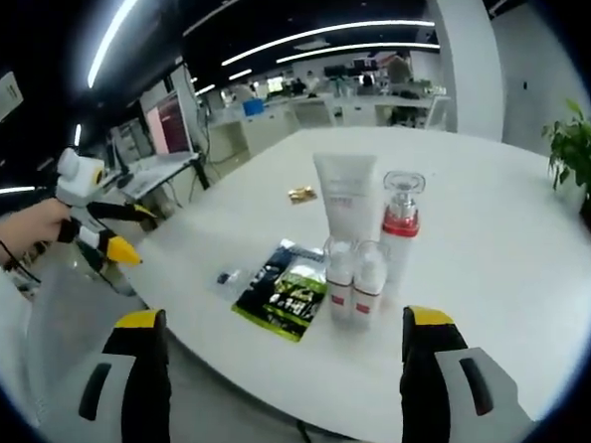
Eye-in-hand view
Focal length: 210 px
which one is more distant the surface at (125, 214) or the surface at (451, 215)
The farther one is the surface at (451, 215).
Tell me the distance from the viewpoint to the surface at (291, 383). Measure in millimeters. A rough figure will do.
It's about 185 mm away.
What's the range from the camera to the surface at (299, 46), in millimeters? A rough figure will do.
Its depth is about 3763 mm.
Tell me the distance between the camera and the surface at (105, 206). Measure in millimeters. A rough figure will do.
The camera is 237 mm from the surface at (105, 206).
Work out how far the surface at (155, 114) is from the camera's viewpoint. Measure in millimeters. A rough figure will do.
It's about 620 mm away.
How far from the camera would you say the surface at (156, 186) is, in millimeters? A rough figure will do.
Looks like 532 mm.
